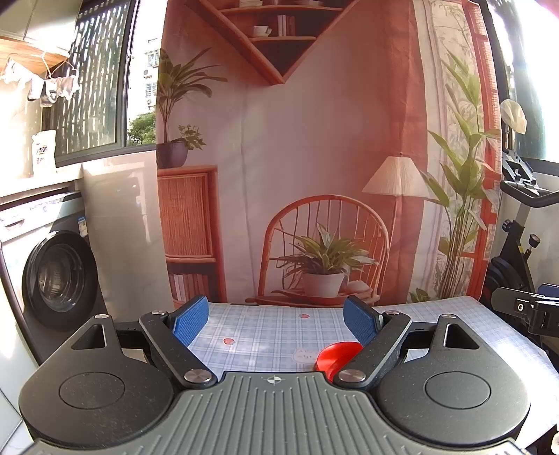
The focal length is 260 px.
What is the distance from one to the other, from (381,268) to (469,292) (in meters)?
0.433

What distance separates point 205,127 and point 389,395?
742mm

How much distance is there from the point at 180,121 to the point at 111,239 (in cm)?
84.0

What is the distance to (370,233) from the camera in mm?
754

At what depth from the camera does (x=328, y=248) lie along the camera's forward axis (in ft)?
2.530

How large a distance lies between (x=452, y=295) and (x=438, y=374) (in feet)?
3.302

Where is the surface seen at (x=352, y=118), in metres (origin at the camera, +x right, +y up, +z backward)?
(0.220, 0.323, -0.646)

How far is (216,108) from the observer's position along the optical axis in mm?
655

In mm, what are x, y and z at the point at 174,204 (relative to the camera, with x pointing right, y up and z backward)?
(-296, 94, -746)

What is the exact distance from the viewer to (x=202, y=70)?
24.36 inches

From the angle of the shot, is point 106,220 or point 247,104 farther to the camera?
point 106,220

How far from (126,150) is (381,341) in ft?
4.182

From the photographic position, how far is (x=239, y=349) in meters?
0.548

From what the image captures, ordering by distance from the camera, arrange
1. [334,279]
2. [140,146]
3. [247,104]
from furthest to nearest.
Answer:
[140,146]
[334,279]
[247,104]

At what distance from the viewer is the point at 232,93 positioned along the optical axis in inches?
25.16

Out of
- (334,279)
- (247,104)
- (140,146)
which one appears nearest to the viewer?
(247,104)

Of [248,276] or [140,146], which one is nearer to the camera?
[248,276]

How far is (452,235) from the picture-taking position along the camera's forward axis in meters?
0.740

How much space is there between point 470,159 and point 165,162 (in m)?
0.972

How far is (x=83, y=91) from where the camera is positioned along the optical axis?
43.62 inches

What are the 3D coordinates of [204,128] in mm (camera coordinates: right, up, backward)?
(-190, 302, -672)

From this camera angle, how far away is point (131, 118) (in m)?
1.130
